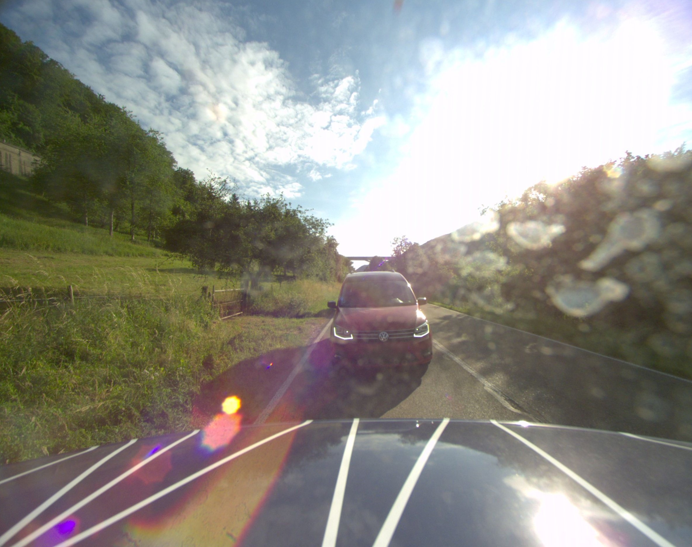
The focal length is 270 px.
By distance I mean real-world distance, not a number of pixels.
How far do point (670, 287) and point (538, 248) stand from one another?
14.6ft

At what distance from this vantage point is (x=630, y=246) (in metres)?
8.99

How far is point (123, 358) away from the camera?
4650mm

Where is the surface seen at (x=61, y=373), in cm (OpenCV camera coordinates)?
(-428, 151, 415)

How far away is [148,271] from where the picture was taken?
2386 cm

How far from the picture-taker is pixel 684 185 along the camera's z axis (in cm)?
789

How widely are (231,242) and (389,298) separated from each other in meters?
12.8

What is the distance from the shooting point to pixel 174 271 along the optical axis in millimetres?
26461

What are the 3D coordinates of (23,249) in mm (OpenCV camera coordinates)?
(-24292, -1770, 21319)

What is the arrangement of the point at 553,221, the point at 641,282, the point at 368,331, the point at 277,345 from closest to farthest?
the point at 368,331 → the point at 277,345 → the point at 641,282 → the point at 553,221

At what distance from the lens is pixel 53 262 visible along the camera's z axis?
20018mm

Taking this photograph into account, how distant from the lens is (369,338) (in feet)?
13.1

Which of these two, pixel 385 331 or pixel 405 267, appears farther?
pixel 405 267

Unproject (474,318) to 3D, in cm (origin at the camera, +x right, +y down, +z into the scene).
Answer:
(560, 194, 1120)

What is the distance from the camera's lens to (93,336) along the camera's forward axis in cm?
491

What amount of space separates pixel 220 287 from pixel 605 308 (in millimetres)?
24307

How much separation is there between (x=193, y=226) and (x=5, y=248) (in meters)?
17.3

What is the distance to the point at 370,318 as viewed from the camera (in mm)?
4794

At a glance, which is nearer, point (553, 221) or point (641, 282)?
point (641, 282)

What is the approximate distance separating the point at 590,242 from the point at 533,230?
2025 mm

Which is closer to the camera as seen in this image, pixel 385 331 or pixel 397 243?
pixel 385 331

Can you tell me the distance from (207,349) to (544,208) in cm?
1480

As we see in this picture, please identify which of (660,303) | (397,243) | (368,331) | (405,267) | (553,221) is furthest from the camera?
(397,243)
